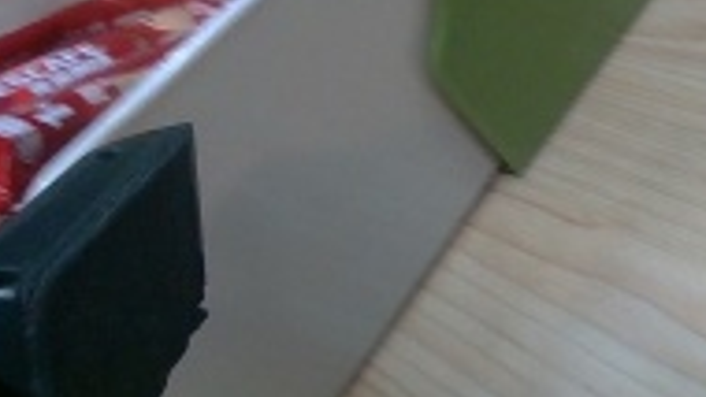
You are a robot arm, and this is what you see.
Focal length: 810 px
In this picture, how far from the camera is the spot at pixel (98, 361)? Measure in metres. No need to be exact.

0.07 m

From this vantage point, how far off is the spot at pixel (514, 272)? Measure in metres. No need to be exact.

0.22 m

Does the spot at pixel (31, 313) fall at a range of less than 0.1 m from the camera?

yes

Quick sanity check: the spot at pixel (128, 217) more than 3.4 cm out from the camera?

yes

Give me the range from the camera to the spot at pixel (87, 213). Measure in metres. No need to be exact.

0.08 m

